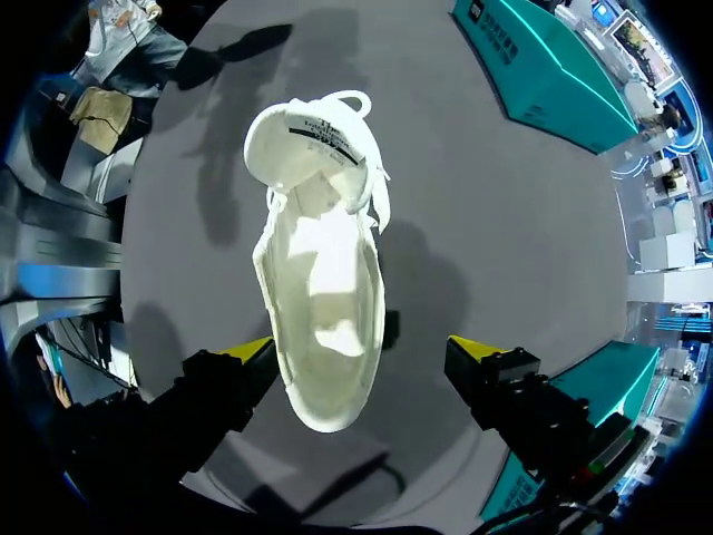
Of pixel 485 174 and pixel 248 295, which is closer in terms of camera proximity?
pixel 248 295

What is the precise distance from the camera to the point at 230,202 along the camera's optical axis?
24.0 centimetres

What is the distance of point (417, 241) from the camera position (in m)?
0.25

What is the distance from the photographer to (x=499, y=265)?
0.25m

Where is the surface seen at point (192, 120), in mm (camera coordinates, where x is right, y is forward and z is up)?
(-258, 246, 207)

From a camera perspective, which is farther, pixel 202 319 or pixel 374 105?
pixel 374 105

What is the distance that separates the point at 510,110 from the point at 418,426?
0.46 m

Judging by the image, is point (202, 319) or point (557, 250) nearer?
point (202, 319)

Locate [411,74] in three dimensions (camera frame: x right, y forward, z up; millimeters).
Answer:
(74, 268, 270)

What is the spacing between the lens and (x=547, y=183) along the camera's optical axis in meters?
0.26

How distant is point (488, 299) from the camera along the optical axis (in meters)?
0.24

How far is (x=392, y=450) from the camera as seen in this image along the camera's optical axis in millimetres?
224

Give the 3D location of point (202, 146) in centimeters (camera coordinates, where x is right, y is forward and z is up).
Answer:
(-21.8, 24.4, 15.1)

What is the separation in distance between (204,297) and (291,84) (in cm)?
30.3

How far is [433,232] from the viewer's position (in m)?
0.25

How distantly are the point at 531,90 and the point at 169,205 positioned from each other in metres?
0.52

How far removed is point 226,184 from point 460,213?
0.28 metres

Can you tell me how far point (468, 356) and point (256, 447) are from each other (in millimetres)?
312

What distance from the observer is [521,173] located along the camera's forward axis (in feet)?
0.86

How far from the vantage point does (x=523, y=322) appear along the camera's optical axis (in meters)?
0.24

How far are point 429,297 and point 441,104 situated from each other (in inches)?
10.14
